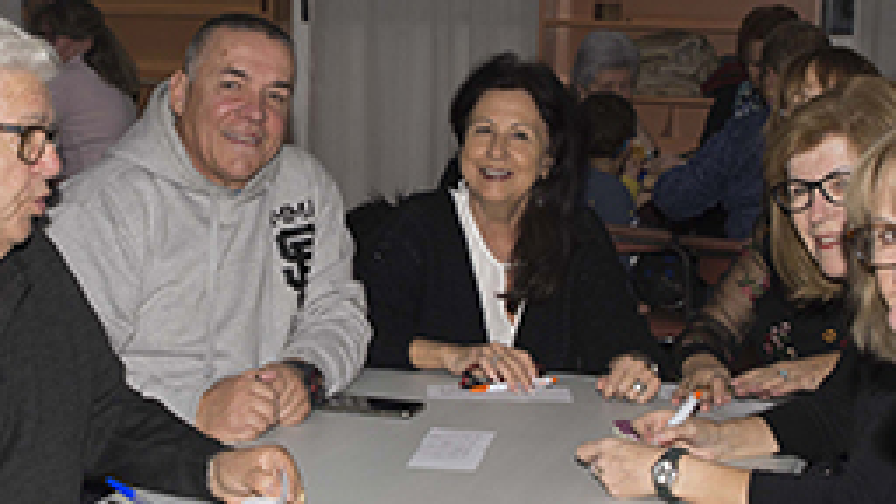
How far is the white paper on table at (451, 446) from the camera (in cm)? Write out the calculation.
Edge pixels: (408, 465), (494, 433)
Physical size: about 14.8 cm
Size in pixels = sqrt((494 - 408)^2 + (465 - 433)^2) = 92 px
Focal length: about 1760 px
Depth = focal length * physical size / size in pixels = 1760 * 14.8 / 92 = 283.1 cm
